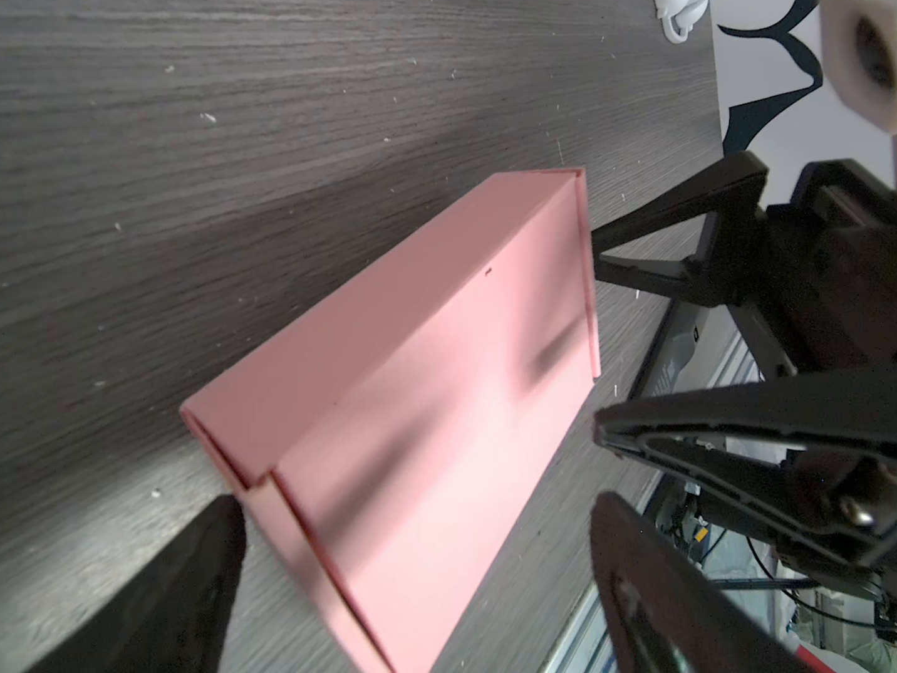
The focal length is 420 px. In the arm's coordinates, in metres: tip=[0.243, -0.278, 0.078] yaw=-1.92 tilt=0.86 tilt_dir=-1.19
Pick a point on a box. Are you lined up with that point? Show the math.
Box: at (415, 390)
Where the gripper would land if lowered straight down: (373, 501)
Error right in the image ≈ 0.012 m
Error up in the image ≈ 0.025 m
Image right, in the arm's axes = (cos(yaw), sin(yaw)) = (cos(-1.92), sin(-1.92)) = (-0.342, -0.940)
Image up, in the arm's axes = (-sin(yaw), cos(yaw)) = (0.940, -0.342)
Move = error right × image right + error up × image up = 0.012 × (-0.342, -0.940) + 0.025 × (0.940, -0.342) = (0.019, -0.020) m
New position = tip + move = (0.243, -0.278) + (0.019, -0.020) = (0.262, -0.298) m
Distance to move = √(0.019² + (-0.020)²) = 0.028 m
Lined up (within 0.02 m)? 0.028 ≥ 0.02, so no
